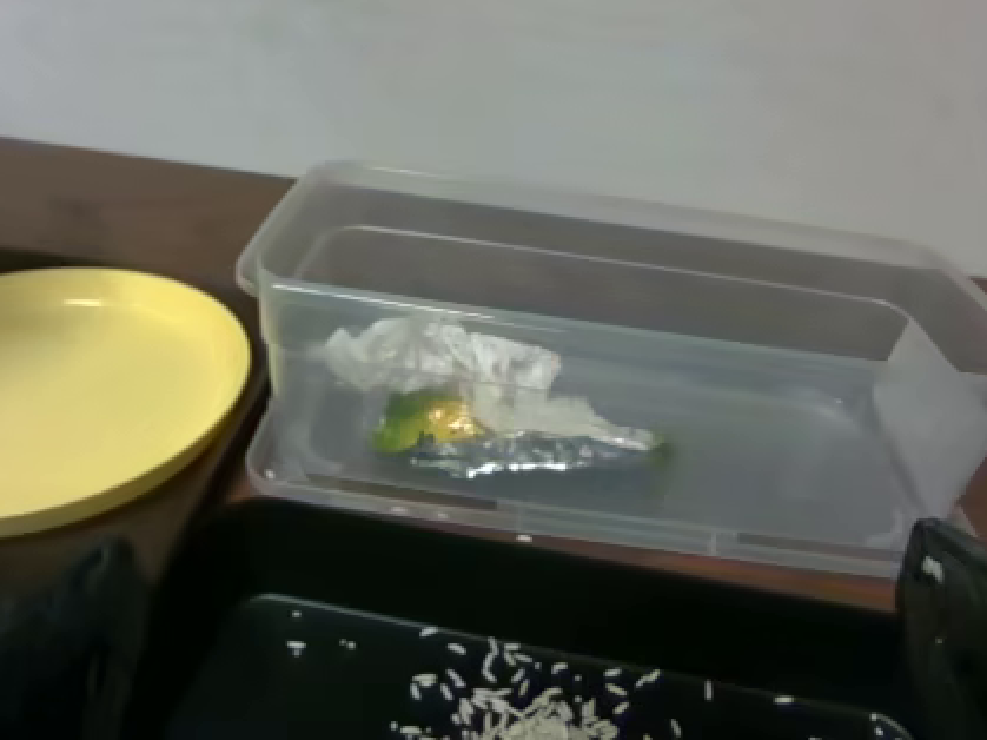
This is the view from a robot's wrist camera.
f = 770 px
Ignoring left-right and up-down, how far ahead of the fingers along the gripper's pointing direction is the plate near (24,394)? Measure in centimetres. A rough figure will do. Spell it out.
twenty-three centimetres
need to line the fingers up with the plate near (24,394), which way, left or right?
left
